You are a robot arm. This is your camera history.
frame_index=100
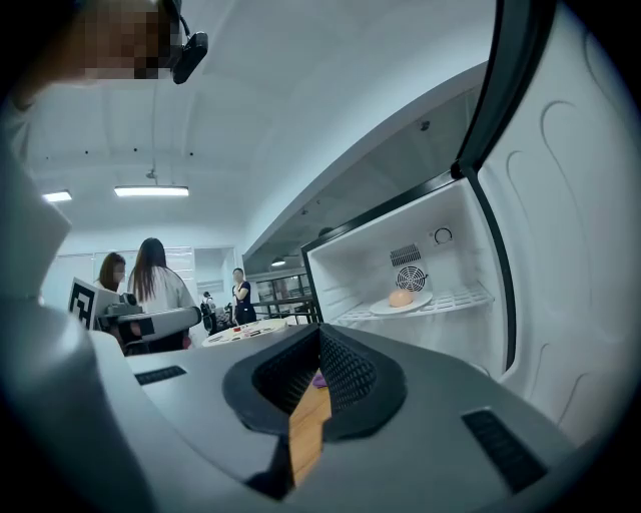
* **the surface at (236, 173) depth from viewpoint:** 2.776 m
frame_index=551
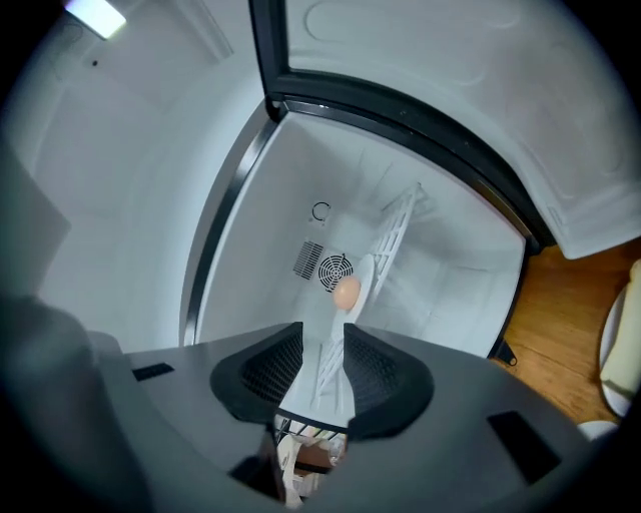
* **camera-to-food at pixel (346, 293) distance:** 0.225 m
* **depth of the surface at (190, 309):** 0.159 m
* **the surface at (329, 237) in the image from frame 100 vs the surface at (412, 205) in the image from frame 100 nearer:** the surface at (412, 205) in the image from frame 100
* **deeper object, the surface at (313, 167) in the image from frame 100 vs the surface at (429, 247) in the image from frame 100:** the surface at (313, 167) in the image from frame 100
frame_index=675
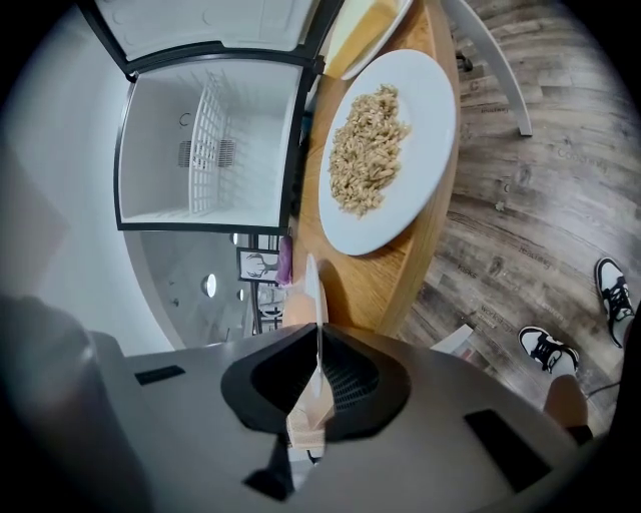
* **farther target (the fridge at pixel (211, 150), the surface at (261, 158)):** the surface at (261, 158)
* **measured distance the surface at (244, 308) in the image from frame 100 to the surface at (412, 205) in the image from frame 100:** 2.575 m
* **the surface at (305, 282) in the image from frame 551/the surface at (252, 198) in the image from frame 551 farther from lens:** the surface at (305, 282) in the image from frame 551
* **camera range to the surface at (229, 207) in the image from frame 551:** 0.155 m
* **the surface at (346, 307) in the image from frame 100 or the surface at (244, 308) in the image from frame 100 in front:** the surface at (346, 307) in the image from frame 100
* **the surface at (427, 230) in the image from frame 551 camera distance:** 0.286 m
